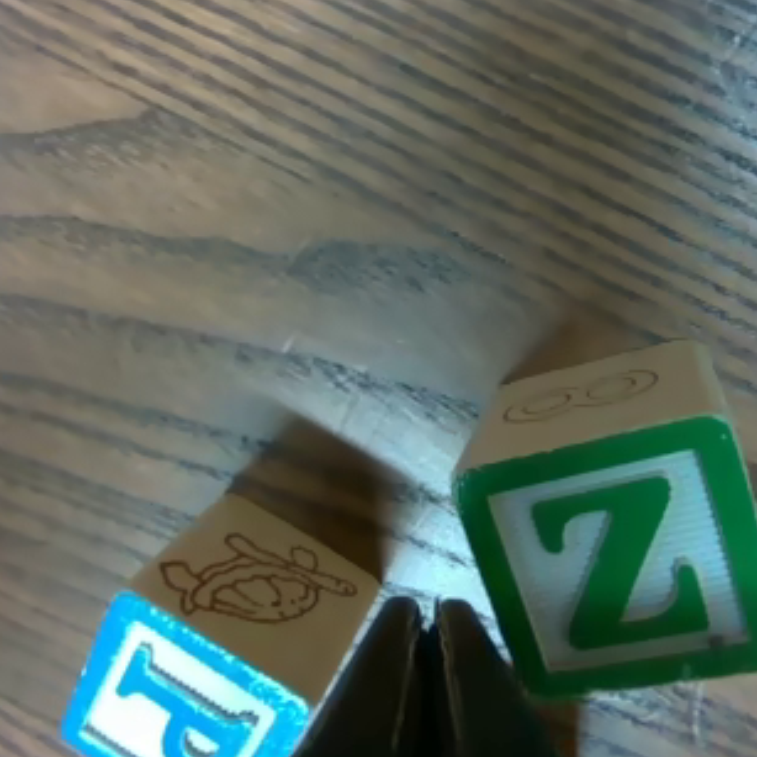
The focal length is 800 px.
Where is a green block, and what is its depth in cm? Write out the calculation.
Position in the image: (605, 494)
Opposite edges: (479, 568), (751, 497)
Span in the image = sqrt((751 - 479)^2 + (568 - 497)^2) = 281 px
Real span: about 3.0 cm
Distance = focal length * real span / span in the image = 800 * 3.0 / 281 = 8.5 cm
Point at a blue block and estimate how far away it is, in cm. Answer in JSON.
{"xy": [181, 721], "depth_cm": 10.6}
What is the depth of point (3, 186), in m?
0.13
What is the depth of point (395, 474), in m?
0.12
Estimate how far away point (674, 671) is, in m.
0.09
